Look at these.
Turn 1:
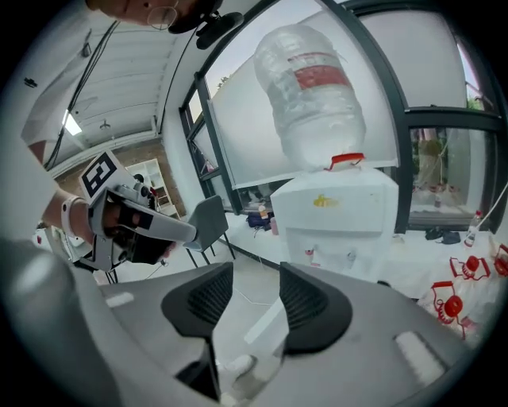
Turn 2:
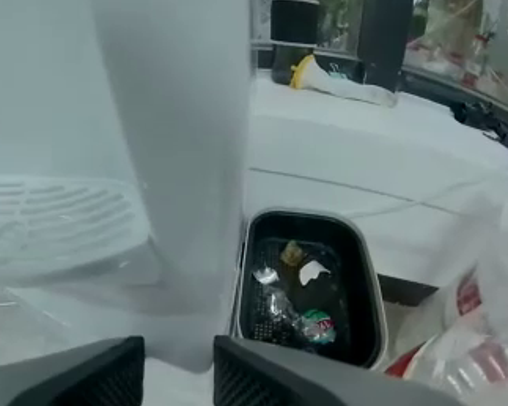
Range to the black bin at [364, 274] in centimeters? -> 35.9 cm
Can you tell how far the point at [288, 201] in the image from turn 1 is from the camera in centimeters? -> 29.1 cm
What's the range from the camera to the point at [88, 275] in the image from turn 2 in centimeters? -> 6.7 cm
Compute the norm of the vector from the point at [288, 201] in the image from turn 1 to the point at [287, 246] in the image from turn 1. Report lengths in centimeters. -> 15.9 cm
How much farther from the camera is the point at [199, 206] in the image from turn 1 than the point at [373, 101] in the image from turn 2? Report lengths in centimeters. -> 38.7 cm
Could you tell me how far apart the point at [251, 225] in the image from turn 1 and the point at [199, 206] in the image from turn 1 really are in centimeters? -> 54.1 cm
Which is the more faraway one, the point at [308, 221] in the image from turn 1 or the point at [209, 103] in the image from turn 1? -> the point at [209, 103] in the image from turn 1
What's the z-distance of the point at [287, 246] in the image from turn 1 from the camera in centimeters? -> 36.0 cm
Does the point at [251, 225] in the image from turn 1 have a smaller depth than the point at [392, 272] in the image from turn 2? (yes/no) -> no
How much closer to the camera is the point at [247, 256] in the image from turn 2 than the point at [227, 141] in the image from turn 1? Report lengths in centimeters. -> 97.2 cm
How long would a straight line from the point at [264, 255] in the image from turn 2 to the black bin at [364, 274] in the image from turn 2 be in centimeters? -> 16.5 cm
